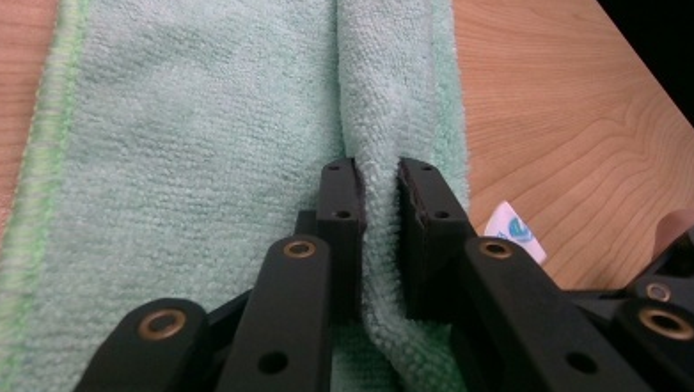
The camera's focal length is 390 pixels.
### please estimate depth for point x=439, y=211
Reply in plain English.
Relative to the camera, point x=439, y=211 sits at a depth of 3.2 inches.

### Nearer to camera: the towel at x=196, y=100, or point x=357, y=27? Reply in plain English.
Of the towel at x=196, y=100 and point x=357, y=27, the camera is closer to the towel at x=196, y=100.

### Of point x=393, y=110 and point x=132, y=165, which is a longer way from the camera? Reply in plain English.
Of the pair point x=393, y=110 and point x=132, y=165, the one farther out is point x=393, y=110.

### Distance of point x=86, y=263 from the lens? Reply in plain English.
Relative to the camera, point x=86, y=263 sits at a depth of 2.7 inches.

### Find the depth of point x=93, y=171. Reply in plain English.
The range from the camera to point x=93, y=171 is 3.0 inches.

